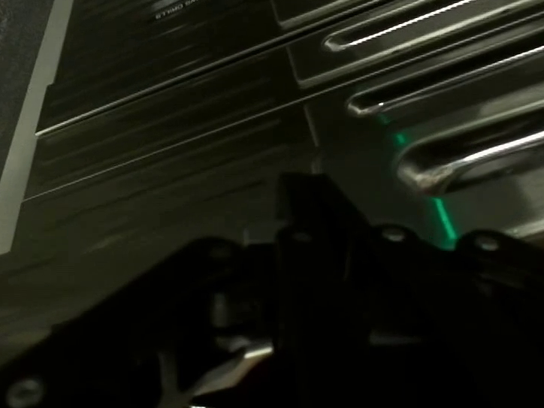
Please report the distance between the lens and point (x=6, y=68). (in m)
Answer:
Approximately 1.211 m
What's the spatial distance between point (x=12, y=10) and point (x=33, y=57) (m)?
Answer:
Approximately 0.114 m
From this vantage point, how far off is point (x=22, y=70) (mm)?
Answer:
Approximately 1222 mm
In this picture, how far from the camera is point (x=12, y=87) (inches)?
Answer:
Approximately 49.2 in
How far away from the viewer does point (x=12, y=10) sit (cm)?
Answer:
Approximately 112.0 cm
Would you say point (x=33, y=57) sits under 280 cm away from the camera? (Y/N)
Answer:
Y
